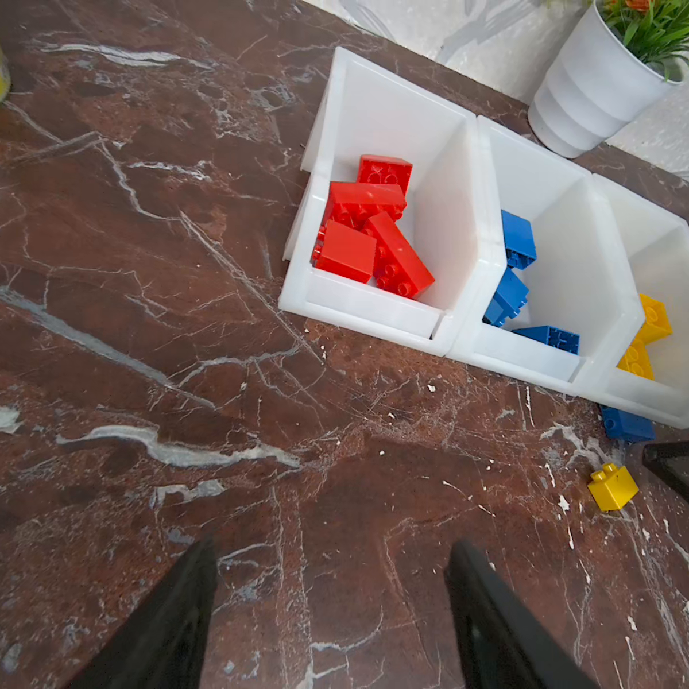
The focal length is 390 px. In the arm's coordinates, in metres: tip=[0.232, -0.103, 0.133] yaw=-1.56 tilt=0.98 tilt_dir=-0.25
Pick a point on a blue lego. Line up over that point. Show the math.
Blue lego: at (514, 225)
Going straight down, the gripper lands at: (239, 559)
Gap right in the picture: about 0.192 m
Gap up in the picture: about 0.225 m
Picture right, in the arm's axes = (cos(yaw), sin(yaw)) = (cos(-1.56), sin(-1.56)) = (0.011, -1.000)
Picture up, in the arm's axes = (-sin(yaw), cos(yaw)) = (1.000, 0.011)
Move = gap right * picture right + gap up * picture up = 0.192 * (0.011, -1.000) + 0.225 * (1.000, 0.011) = (0.227, -0.190) m
Goal = tip + move = (0.232, -0.103) + (0.227, -0.190) = (0.459, -0.293) m
Length of the move = sqrt(0.227^2 + (-0.190)^2) = 0.296 m
Lined up already (within 0.02 m)? 0.296 >= 0.02, so no
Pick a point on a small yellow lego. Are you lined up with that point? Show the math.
Small yellow lego: at (614, 489)
Going straight down, the gripper lands at: (239, 559)
Gap right in the picture: about 0.271 m
Gap up in the picture: about 0.040 m
Picture right, in the arm's axes = (cos(yaw), sin(yaw)) = (cos(-1.56), sin(-1.56)) = (0.011, -1.000)
Picture up, in the arm's axes = (-sin(yaw), cos(yaw)) = (1.000, 0.011)
Move = gap right * picture right + gap up * picture up = 0.271 * (0.011, -1.000) + 0.040 * (1.000, 0.011) = (0.043, -0.271) m
Goal = tip + move = (0.232, -0.103) + (0.043, -0.271) = (0.275, -0.374) m
Length of the move = sqrt(0.043^2 + (-0.271)^2) = 0.274 m
Lined up (within 0.02 m)? 0.274 >= 0.02, so no
